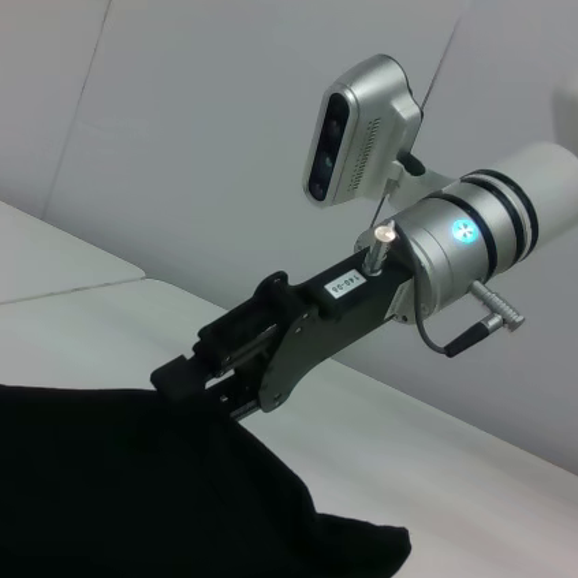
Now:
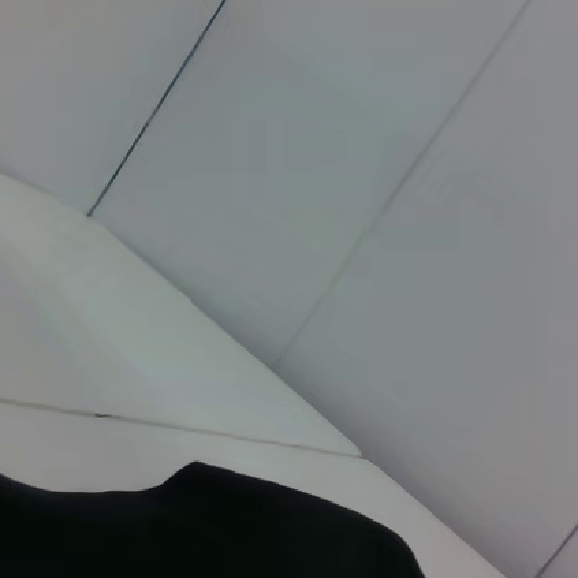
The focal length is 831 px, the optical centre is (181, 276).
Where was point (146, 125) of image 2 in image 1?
out of view
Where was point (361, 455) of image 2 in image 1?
[145, 276]
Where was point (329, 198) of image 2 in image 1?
[47, 24]
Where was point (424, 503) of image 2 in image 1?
[214, 301]
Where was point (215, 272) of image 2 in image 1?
out of view
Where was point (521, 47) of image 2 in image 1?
out of view
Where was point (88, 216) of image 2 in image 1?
out of view
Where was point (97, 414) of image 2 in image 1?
out of view
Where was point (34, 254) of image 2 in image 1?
out of view
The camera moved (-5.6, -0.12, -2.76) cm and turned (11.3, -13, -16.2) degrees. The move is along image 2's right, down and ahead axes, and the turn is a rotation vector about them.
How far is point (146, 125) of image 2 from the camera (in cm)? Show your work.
Same point in image 1: out of view, so can't triangulate
Depth by eye ≈ 119.7 cm
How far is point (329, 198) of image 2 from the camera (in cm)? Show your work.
Same point in image 1: (47, 24)
Lens distortion: small
With the camera's turn undone = (47, 24) rotated by (-11.3, 13, 16.2) degrees = (286, 194)
Disparity in x = 286 - 329 = -43 px
Pixels from centre = 286 - 181 = 105 px
Depth = (focal length * move right - pixels from centre * move ahead) / disparity = (831 * (-5.6) - 105 * (-2.76)) / (-43) = (-4653.6 - (-289.8)) / (-43) = -4363.8 / (-43) = 101.5 cm
